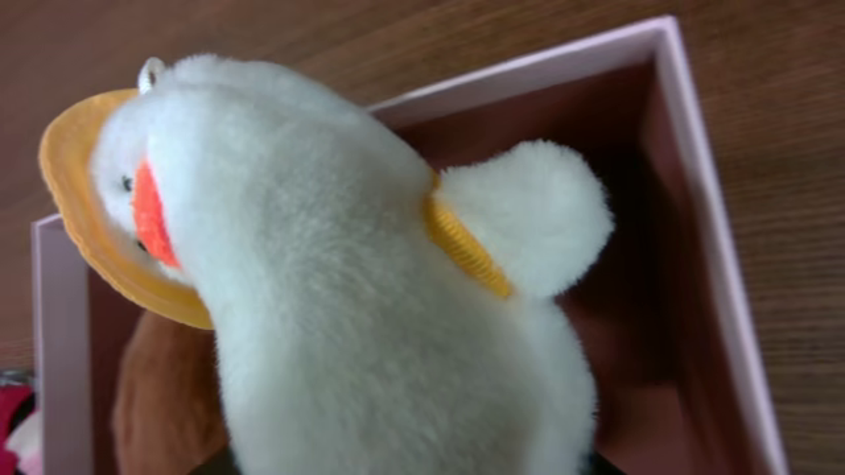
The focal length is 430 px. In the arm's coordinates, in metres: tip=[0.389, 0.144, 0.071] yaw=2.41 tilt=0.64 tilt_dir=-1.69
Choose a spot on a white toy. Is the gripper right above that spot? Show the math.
White toy: at (376, 271)
Spot straight below the gripper: (501, 339)
Error right in the image ≈ 0.011 m (as if seen from straight overhead; perspective puts the point's pixel left of the landing spot)
Error up in the image ≈ 0.027 m
Image right, in the arm's axes = (cos(yaw), sin(yaw)) = (cos(2.41), sin(2.41)) = (-0.744, 0.668)
Image up, in the arm's axes = (-sin(yaw), cos(yaw)) = (-0.668, -0.744)
Move = error right × image right + error up × image up = 0.011 × (-0.744, 0.668) + 0.027 × (-0.668, -0.744) = (-0.026, -0.013) m
Target = tip + move = (0.389, 0.144) + (-0.026, -0.013) = (0.363, 0.131) m
Length of the move = √((-0.026)² + (-0.013)²) = 0.029 m
Lined up (within 0.02 m)? 0.029 ≥ 0.02, so no
